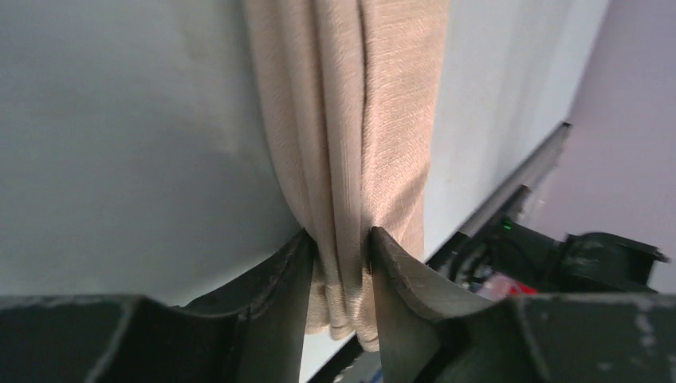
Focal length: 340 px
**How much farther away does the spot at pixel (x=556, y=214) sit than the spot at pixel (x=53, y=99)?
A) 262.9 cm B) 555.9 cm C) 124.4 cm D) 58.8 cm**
D

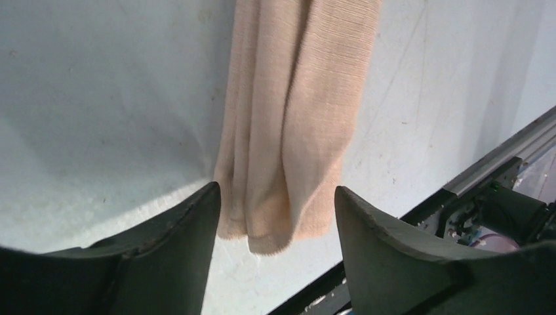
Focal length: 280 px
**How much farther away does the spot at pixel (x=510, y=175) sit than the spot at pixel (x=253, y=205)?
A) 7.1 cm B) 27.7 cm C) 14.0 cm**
B

